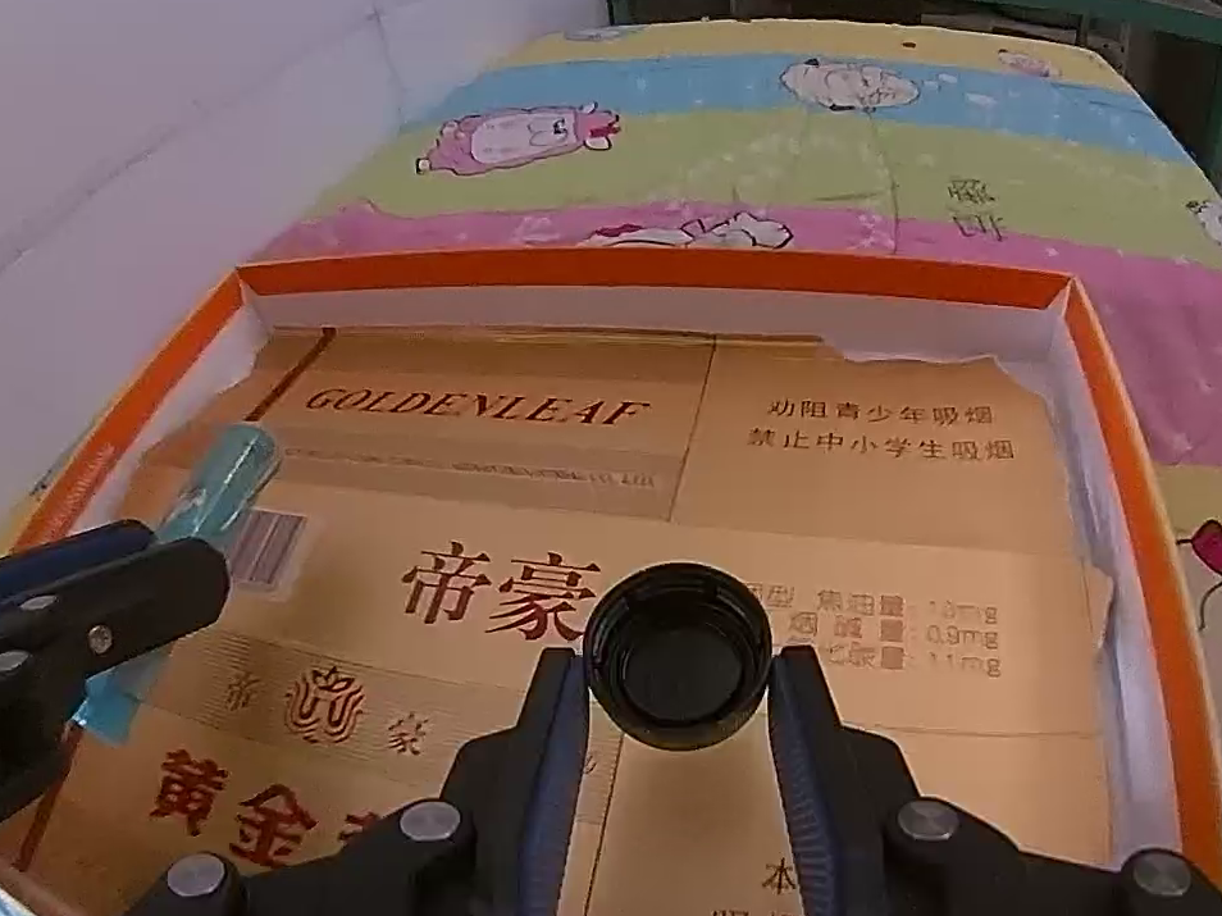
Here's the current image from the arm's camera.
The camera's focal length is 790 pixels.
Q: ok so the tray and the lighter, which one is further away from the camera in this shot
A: the tray
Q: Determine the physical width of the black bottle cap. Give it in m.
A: 0.029 meters
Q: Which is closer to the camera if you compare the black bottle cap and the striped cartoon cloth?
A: the black bottle cap
